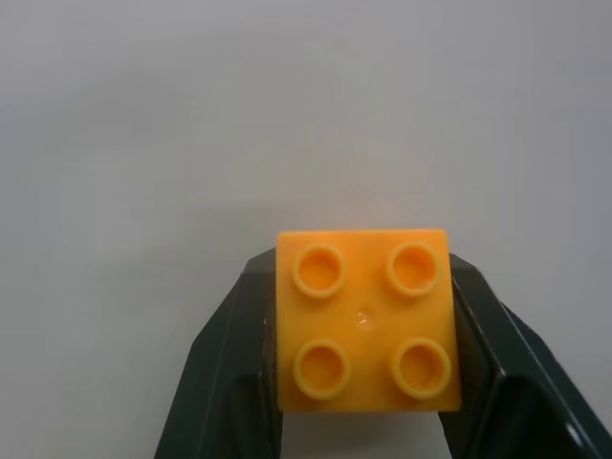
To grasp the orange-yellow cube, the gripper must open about 3.3 centimetres.
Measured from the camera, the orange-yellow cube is 6.9 centimetres away.
